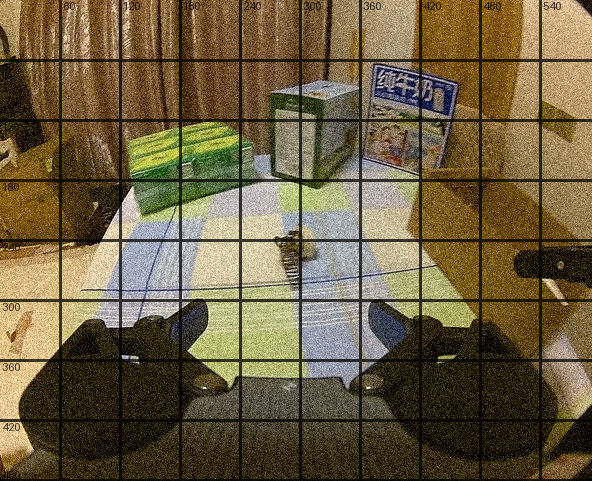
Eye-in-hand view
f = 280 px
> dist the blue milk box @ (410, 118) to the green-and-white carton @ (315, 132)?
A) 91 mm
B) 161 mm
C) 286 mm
C
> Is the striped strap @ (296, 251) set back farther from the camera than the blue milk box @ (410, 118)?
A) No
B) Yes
A
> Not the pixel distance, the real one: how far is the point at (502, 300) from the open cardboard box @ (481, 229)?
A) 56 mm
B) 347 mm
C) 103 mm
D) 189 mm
C
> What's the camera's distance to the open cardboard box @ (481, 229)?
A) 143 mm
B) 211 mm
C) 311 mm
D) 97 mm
C
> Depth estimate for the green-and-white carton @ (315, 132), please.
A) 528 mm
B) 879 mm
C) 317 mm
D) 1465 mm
A
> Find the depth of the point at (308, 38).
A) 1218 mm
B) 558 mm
A
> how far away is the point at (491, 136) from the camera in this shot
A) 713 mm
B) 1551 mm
A
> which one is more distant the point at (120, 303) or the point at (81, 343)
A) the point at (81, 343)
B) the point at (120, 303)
B
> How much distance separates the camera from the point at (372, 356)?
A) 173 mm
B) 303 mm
B
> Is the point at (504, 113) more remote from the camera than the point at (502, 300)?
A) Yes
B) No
A
